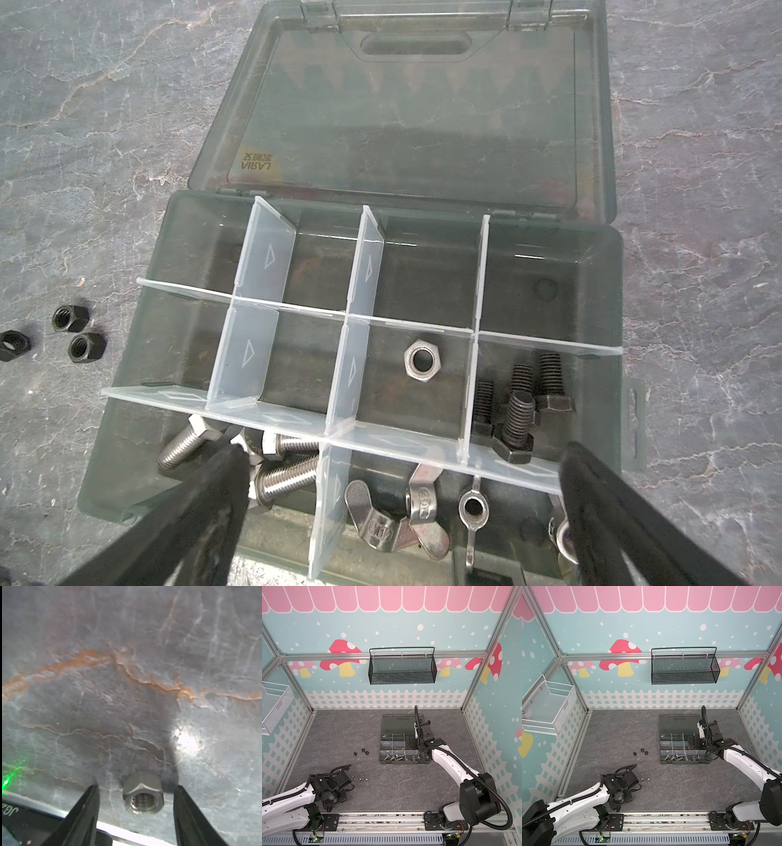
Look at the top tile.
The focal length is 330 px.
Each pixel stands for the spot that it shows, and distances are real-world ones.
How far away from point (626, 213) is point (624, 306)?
0.063 metres

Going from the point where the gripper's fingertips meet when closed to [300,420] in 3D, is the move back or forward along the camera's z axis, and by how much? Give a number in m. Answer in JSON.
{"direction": "forward", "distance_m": 0.109}

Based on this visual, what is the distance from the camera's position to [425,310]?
23.5 cm

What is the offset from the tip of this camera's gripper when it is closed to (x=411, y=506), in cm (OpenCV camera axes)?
(1.0, 7.0, 10.0)

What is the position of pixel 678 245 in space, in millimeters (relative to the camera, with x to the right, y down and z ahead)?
(197, -30, 215)

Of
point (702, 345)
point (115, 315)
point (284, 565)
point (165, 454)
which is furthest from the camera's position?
point (115, 315)

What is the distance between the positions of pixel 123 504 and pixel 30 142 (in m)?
0.365

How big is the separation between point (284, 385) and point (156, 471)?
110 mm

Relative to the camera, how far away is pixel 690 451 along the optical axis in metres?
0.193

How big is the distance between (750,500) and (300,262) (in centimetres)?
31.8

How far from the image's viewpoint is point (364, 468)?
8.68 inches

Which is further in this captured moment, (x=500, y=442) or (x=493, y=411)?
(x=493, y=411)

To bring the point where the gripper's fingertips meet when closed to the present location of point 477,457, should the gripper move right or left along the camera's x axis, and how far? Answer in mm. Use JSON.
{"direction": "right", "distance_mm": 45}

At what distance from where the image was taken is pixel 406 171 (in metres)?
0.262

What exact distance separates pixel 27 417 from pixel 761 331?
0.542m

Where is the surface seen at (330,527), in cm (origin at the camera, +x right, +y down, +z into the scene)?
(-3.3, 12.2, 18.8)

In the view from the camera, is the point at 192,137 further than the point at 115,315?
Yes

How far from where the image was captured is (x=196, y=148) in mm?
309

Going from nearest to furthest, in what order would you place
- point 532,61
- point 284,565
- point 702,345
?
point 284,565
point 702,345
point 532,61

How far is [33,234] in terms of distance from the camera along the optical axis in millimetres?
323

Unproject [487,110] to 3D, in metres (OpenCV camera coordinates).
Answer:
(0.078, -0.139, 0.258)

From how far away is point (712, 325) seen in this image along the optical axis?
0.203m

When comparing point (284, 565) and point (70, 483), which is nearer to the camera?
point (284, 565)

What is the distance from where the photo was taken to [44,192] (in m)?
0.331

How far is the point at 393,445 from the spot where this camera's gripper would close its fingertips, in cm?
8.8

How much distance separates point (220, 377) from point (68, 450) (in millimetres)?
180

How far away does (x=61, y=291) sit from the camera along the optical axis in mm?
303
